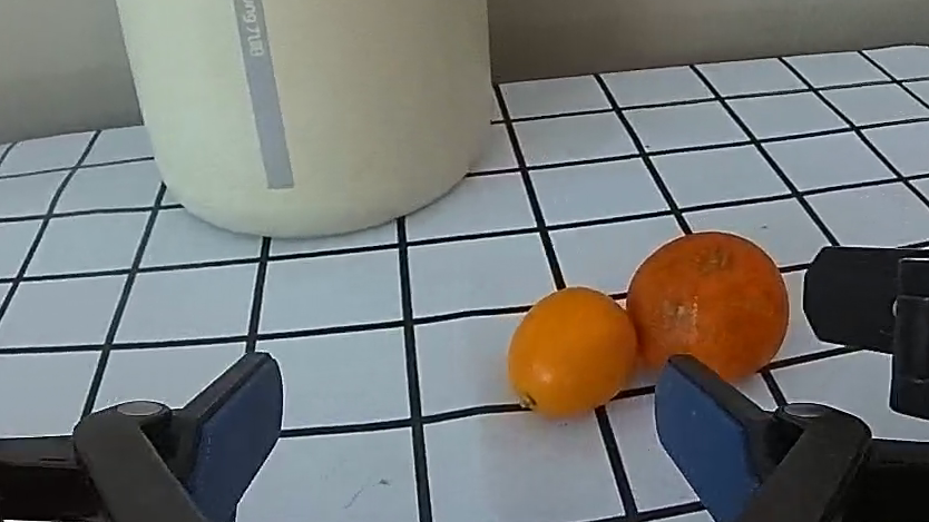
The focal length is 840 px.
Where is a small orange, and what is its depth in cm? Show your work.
Pixel: (571, 352)
Opposite edges: (508, 351), (636, 351)
Size in the image = 636 − 508 = 128 px
Physical size ≈ 3.2 cm
Depth = focal length × physical size / size in the image = 840 × 3.2 / 128 = 21.0 cm
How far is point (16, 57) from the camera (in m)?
0.38
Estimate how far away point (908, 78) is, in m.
0.36
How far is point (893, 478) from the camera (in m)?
0.08
